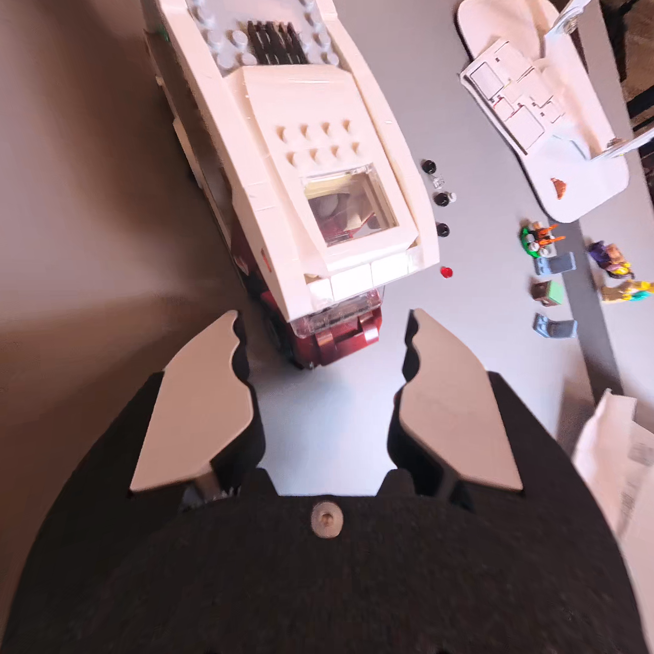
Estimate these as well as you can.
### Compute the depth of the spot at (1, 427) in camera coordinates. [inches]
about 4.6 in

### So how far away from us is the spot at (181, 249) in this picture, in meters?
about 0.149 m

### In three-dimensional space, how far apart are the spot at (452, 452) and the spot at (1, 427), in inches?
about 6.9 in

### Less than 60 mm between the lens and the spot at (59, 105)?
no

